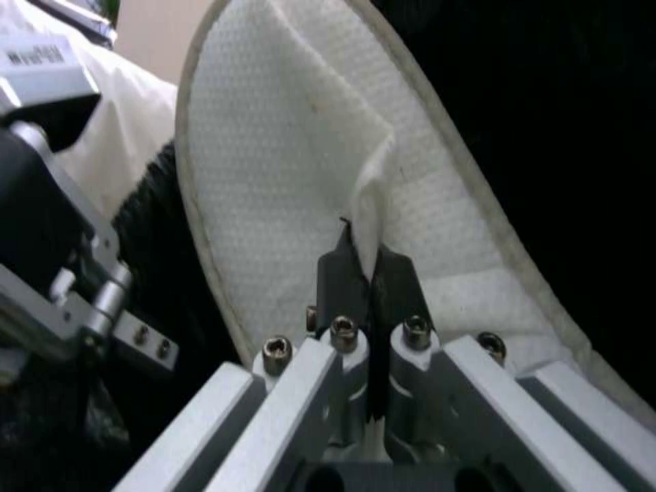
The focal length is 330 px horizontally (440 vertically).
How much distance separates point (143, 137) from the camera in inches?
19.11

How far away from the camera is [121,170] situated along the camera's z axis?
1.539ft

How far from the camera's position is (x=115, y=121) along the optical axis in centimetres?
45.5

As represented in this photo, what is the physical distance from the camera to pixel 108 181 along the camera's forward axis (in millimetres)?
460

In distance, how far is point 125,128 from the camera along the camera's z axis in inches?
18.35

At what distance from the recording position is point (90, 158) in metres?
0.437

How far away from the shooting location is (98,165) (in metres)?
0.446

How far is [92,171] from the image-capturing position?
1.449ft

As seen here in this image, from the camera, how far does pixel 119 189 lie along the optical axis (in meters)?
0.472
